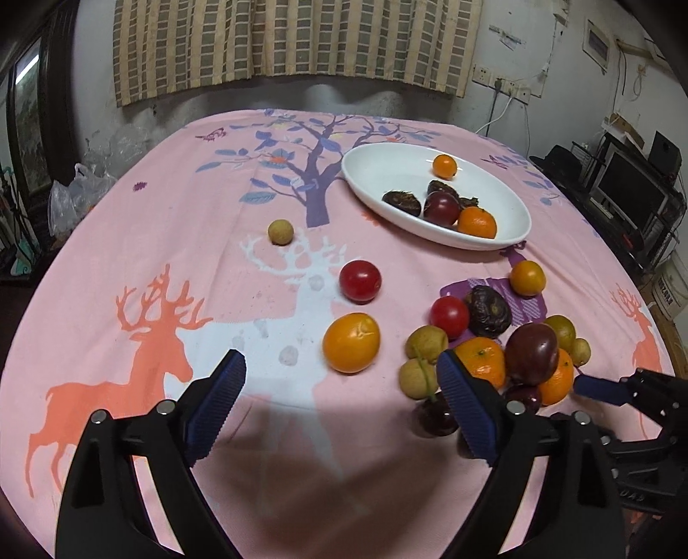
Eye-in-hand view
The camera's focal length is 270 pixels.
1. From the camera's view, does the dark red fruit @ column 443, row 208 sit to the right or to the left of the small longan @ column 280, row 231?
right
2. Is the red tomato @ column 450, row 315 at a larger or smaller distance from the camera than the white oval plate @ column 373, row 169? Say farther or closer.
closer
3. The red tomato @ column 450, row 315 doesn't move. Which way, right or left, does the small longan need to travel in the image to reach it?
right
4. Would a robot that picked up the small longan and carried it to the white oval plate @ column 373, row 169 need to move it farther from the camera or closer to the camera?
farther
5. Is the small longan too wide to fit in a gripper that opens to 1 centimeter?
Yes.
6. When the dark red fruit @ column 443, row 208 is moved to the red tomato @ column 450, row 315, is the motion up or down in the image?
down
